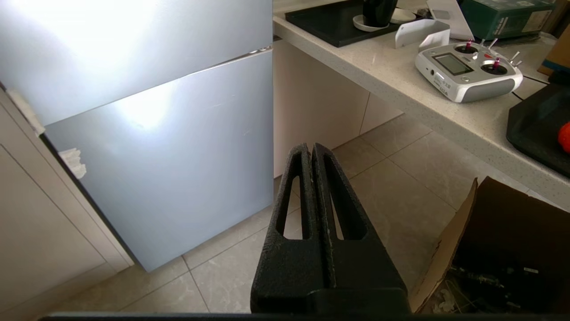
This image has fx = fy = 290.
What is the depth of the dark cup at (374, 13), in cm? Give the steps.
Real span ≈ 7.9 cm
Edges: (363, 13), (392, 13)
Span in the image = 392 - 363 = 29 px
Depth = focal length × real span / span in the image = 290 × 7.9 / 29 = 79.0 cm
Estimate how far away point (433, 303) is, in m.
1.10
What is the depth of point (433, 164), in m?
1.62
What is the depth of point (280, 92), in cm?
110.4
